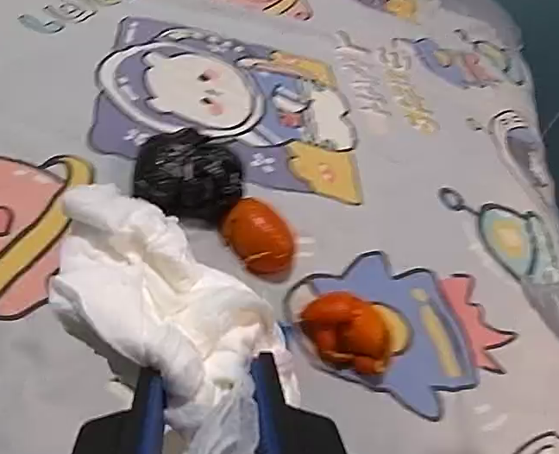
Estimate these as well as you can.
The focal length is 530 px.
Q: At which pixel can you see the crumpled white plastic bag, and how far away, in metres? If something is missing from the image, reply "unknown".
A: (x=152, y=287), 0.140 m
